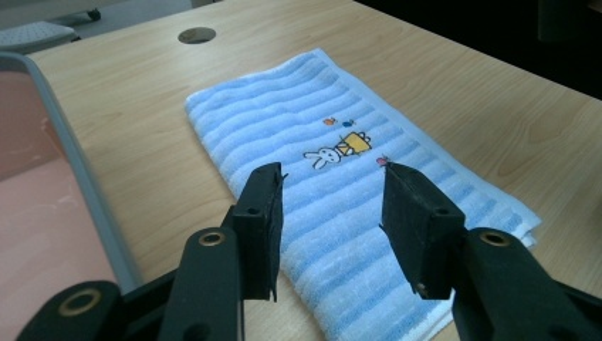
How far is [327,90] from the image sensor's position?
302 millimetres

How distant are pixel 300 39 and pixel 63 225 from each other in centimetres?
32.6

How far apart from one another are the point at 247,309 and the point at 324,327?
0.047 m

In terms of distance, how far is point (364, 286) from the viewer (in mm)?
173

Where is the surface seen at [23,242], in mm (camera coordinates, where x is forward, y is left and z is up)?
(203, 185, -48)

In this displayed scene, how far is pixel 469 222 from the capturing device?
20.3 centimetres

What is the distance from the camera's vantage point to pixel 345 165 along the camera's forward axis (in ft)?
0.779

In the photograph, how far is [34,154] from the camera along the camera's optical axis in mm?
237

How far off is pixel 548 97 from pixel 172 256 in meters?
0.385

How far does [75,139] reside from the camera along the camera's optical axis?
148 mm

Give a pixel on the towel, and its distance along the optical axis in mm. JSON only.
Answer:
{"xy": [334, 121], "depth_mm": 272}

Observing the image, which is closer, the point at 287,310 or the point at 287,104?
the point at 287,310

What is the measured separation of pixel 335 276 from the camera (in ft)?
0.574

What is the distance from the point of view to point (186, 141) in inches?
10.75

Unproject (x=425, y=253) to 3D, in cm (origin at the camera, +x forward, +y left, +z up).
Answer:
(7.4, -3.0, -2.0)

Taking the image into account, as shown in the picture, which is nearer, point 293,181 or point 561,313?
point 561,313

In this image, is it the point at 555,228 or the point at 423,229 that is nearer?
the point at 423,229

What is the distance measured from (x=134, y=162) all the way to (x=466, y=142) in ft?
0.940
